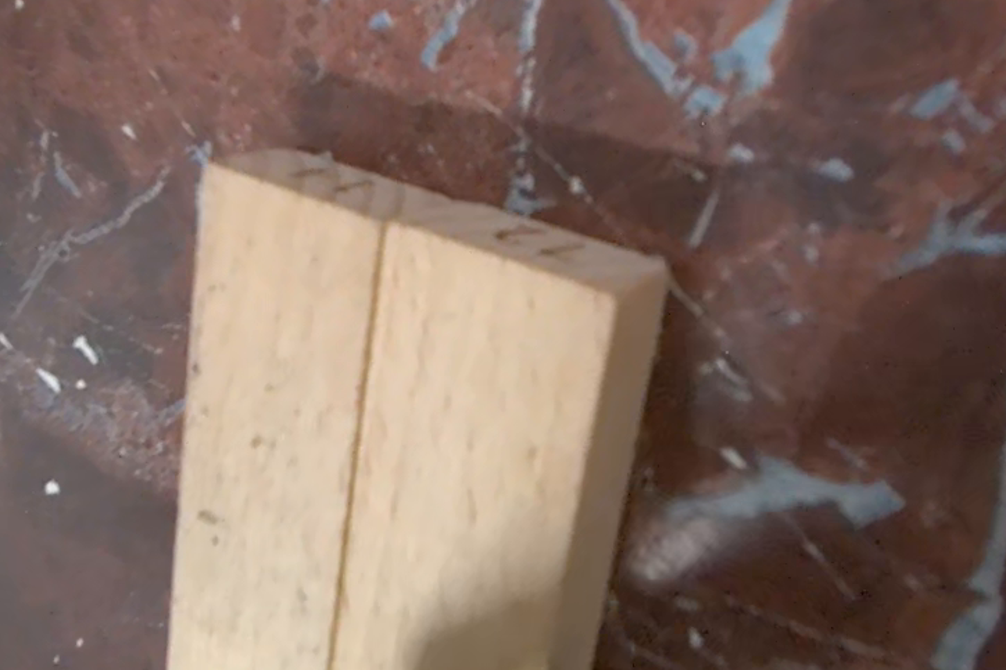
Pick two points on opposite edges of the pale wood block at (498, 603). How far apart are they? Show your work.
Actual size ≈ 2.7 cm
Edges: (342, 574), (598, 623)
Apparent size = √((598 - 342)² + (623 - 574)²) = 261 px
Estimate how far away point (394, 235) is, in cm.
9.1
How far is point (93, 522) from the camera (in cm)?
14.7
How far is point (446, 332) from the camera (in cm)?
9.0
